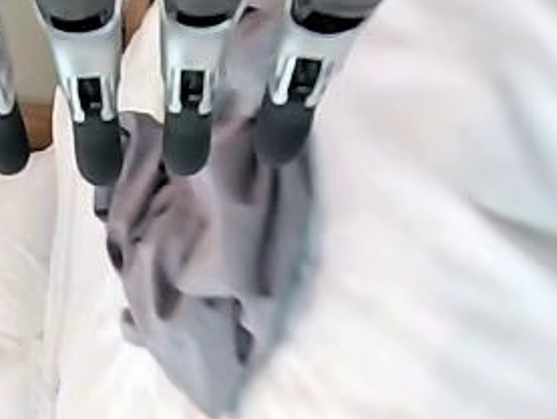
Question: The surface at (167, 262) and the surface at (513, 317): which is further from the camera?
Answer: the surface at (167, 262)

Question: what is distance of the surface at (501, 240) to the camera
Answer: about 11.5in

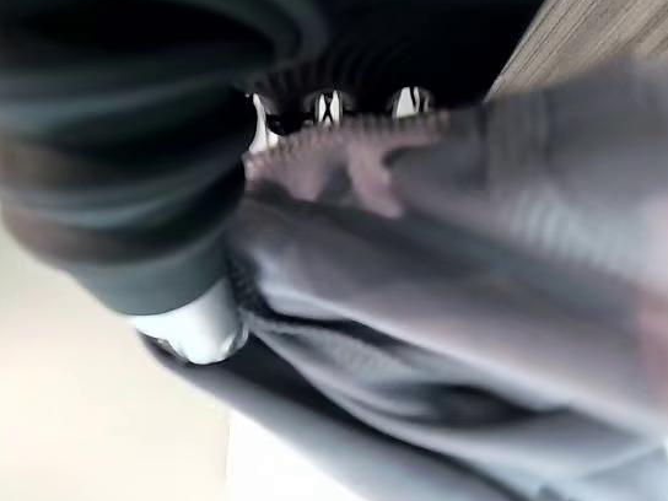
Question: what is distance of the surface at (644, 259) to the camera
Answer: about 3.3in

